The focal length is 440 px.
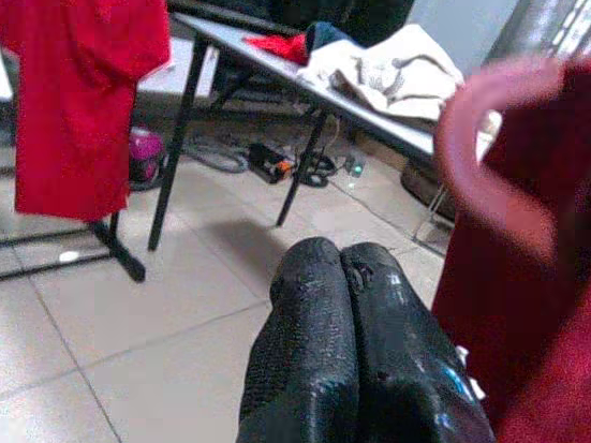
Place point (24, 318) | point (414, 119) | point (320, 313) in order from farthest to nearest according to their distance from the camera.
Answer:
point (24, 318) → point (414, 119) → point (320, 313)

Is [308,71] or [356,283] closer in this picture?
[356,283]

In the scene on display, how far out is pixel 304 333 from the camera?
62mm

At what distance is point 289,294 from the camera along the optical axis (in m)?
0.070

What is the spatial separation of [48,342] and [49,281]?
0.662ft

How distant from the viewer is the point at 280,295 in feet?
0.238

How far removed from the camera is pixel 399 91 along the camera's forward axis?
800 millimetres

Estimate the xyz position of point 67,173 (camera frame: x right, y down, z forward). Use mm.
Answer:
(-545, -115, 1058)

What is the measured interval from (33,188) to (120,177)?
7.77 inches

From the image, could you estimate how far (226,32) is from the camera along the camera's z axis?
107.8 centimetres

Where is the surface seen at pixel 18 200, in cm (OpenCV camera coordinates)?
(-67.3, -5.2, 107.9)

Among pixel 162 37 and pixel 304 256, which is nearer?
pixel 304 256

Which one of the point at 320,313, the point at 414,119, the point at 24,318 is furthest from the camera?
the point at 24,318

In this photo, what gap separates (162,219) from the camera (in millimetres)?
1288

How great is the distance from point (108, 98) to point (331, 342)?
1.068 m

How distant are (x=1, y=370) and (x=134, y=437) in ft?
0.987

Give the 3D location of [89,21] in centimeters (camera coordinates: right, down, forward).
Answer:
(-42.2, -40.9, 91.1)

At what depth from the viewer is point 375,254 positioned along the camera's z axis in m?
0.086

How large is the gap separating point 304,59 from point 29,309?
849 millimetres

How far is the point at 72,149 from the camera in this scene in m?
1.031

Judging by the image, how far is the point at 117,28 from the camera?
92.1 centimetres

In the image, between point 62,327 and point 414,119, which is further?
point 62,327

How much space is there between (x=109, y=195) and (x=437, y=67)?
835mm
